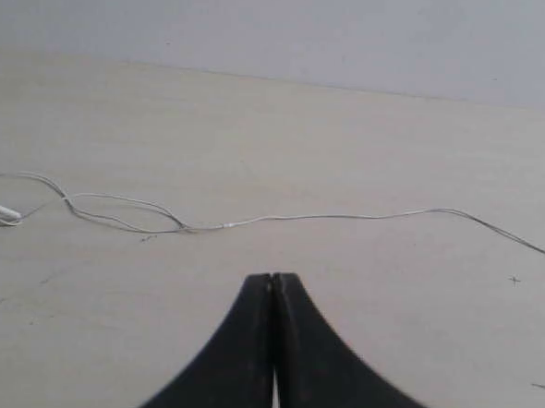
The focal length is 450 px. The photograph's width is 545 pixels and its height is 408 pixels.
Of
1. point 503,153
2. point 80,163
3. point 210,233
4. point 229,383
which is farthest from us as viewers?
point 503,153

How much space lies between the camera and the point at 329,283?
37.3 cm

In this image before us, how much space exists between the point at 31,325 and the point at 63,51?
0.457m

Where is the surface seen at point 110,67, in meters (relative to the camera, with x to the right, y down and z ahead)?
(-0.224, -0.189, 0.624)

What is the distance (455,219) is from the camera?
47.3 centimetres

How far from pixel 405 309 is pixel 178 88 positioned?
1.355 feet

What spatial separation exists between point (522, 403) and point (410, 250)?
0.479 ft

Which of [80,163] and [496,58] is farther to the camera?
[496,58]

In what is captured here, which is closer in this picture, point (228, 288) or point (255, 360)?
point (255, 360)

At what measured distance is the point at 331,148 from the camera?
1.799 ft

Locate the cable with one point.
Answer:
(323, 216)

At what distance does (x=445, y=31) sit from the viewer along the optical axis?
668 mm

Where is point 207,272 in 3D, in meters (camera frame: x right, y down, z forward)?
(-0.052, 0.054, 0.362)

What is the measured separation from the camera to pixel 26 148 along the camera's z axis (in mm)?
449

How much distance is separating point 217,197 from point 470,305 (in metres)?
0.240

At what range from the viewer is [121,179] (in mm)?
436

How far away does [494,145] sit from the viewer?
0.627 meters

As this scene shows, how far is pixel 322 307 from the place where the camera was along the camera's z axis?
13.90 inches
